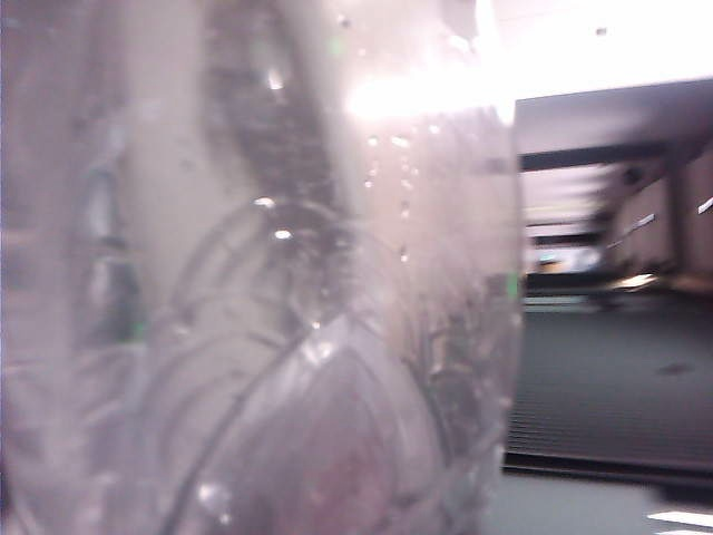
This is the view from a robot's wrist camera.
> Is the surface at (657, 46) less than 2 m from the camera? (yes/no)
no
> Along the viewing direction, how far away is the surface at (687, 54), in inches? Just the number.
161.7
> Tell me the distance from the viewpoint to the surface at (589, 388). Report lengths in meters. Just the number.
2.382
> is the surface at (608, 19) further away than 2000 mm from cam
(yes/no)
yes
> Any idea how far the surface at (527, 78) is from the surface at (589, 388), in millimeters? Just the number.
3071
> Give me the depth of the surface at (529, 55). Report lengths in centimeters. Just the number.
450.2
